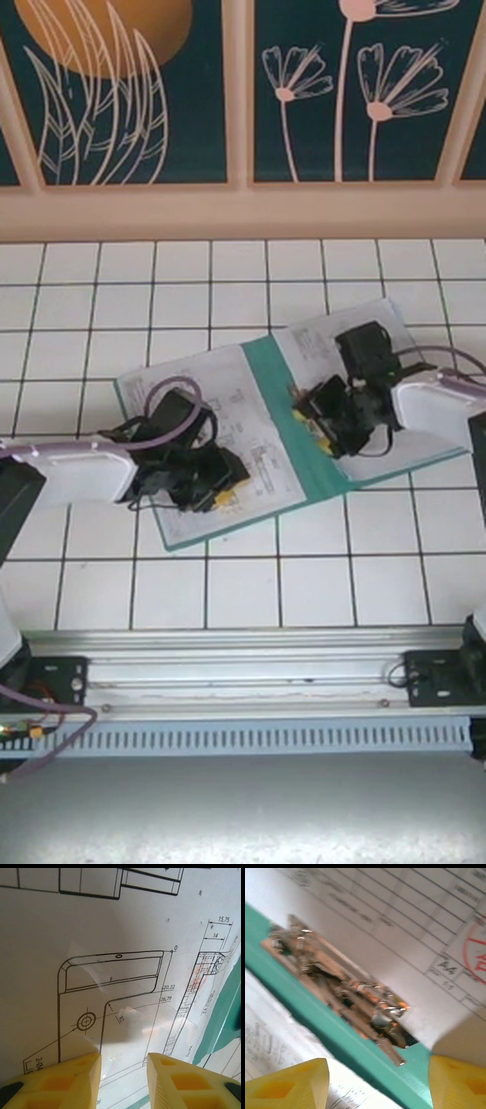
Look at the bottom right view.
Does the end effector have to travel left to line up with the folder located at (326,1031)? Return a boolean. True
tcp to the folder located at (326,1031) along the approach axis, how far Around 4.4 centimeters.
